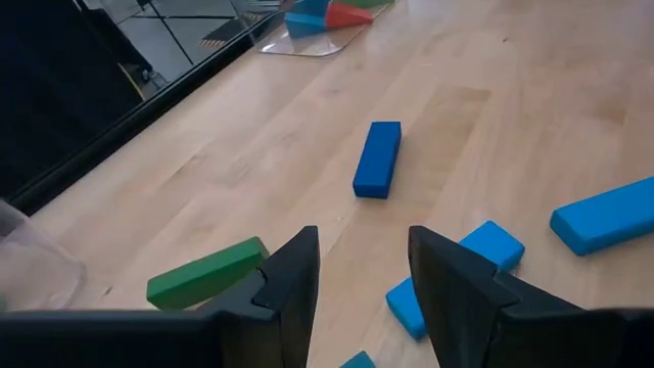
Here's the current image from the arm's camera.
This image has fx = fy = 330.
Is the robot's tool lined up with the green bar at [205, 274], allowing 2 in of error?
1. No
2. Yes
1.
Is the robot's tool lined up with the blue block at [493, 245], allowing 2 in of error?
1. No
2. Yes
1.
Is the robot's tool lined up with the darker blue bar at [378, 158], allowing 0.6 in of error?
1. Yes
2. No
2.
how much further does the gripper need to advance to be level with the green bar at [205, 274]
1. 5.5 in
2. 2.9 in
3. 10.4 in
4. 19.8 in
2.
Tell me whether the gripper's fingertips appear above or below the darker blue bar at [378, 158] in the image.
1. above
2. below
2.
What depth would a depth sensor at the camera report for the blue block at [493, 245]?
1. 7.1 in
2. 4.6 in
1.
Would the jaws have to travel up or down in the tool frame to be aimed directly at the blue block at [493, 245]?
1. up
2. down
2.
